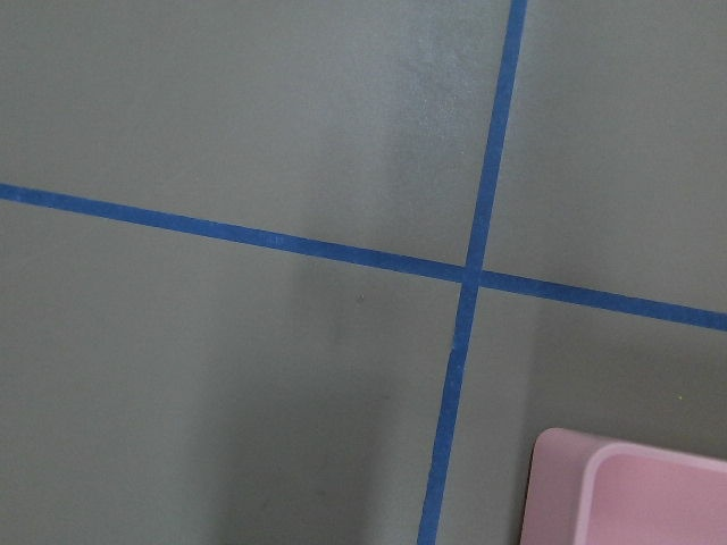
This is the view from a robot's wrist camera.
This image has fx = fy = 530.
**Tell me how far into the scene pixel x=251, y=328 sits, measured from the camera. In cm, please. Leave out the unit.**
31.2

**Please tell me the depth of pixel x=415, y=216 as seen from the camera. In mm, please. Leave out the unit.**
316

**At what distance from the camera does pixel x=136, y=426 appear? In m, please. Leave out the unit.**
0.307

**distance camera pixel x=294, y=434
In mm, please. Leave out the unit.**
303

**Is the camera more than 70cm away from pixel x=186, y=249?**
no

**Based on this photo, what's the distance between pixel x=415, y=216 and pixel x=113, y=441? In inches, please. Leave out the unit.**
8.7

